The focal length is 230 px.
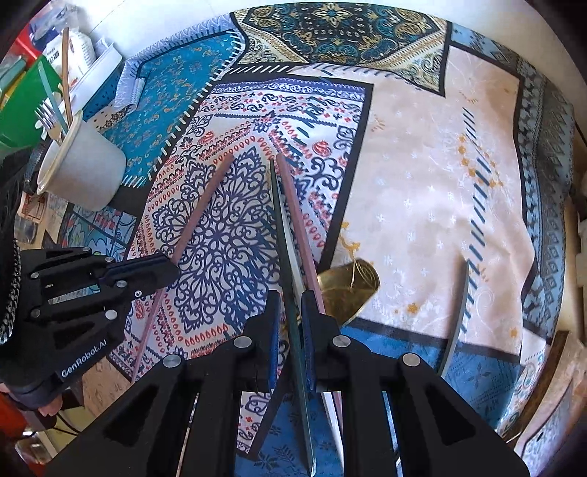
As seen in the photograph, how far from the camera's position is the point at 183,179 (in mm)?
179

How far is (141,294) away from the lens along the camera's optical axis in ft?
0.396

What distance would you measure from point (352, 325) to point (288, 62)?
0.260 meters

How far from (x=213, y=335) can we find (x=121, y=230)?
0.144 meters

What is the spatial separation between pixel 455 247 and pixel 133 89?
0.444 metres

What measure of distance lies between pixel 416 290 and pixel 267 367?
10.3 cm

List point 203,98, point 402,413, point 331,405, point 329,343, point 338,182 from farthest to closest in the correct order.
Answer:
point 203,98 → point 338,182 → point 331,405 → point 329,343 → point 402,413

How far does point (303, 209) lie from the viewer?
0.149m

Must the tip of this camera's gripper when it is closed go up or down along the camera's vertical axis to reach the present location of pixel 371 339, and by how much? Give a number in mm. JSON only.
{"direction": "down", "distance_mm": 22}

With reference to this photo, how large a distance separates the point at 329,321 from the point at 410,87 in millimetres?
212

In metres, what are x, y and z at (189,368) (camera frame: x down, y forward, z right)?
(0.044, 0.065, -0.034)

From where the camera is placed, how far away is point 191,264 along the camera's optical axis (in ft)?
0.519

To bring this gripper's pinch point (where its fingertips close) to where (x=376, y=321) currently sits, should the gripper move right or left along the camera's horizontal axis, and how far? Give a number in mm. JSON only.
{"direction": "right", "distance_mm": 53}

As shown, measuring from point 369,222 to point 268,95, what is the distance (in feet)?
0.496

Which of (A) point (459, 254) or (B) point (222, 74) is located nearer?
(A) point (459, 254)

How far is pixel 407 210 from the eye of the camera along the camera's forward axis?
0.133 meters

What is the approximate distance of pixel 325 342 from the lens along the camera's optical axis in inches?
3.14

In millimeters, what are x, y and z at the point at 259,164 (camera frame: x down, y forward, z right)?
(-60, 166, -21)

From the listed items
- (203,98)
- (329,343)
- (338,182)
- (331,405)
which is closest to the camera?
(329,343)

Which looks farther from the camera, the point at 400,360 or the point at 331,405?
the point at 331,405

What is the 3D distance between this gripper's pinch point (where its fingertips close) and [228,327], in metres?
0.048

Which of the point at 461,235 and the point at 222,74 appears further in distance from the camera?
the point at 222,74

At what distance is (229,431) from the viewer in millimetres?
42

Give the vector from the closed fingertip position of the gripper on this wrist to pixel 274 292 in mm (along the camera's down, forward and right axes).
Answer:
(-11, -17, -8)

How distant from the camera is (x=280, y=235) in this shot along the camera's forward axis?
14.3cm

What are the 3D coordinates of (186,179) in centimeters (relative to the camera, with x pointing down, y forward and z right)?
(-5.4, 17.8, -8.7)

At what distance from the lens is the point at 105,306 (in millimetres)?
91
